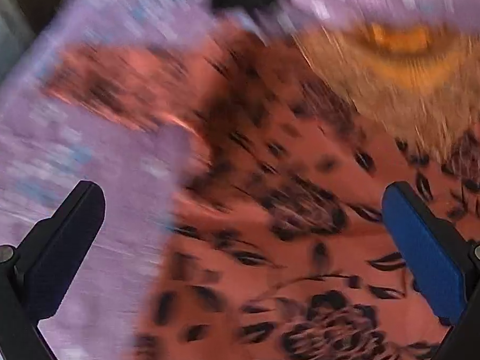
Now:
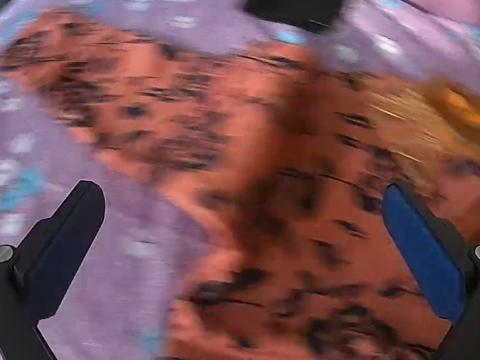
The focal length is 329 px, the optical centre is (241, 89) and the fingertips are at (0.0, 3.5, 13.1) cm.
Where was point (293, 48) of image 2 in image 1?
[246, 32]
